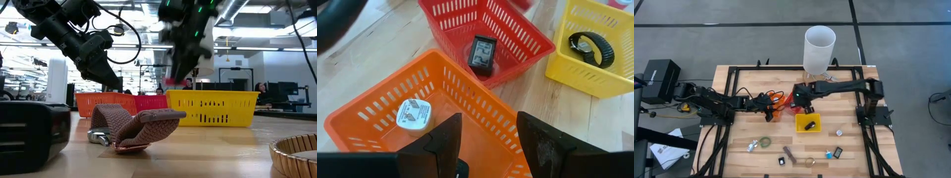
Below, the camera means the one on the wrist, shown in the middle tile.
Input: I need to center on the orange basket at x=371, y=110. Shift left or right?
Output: left
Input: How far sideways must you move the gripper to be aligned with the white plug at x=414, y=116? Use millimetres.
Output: left by 70
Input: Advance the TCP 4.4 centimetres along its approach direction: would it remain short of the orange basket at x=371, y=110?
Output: no
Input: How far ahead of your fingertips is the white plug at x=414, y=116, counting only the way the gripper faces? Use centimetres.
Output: 3.9
